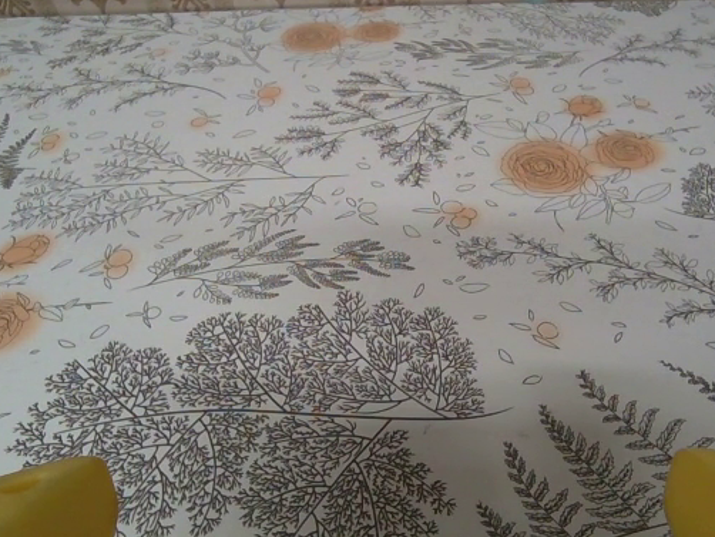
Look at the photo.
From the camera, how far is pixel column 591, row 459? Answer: 0.166 meters
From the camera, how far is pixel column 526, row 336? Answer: 0.196 meters
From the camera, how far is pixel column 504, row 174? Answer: 0.254 meters
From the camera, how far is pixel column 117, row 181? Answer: 0.273 meters
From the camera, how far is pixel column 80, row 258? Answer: 0.241 meters
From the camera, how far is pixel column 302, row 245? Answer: 0.235 meters
